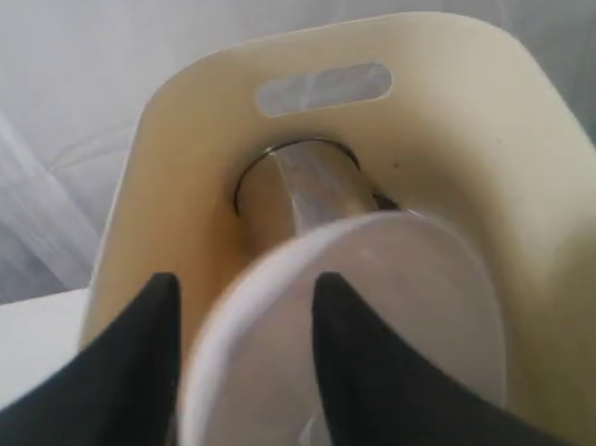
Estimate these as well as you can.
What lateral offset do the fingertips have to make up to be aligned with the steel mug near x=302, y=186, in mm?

Right by 35 millimeters

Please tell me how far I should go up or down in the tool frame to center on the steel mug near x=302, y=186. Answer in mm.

Down by 49 millimeters

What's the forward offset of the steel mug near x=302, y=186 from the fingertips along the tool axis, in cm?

19.0 centimeters

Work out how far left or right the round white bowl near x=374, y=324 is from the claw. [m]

Right by 0.020 meters

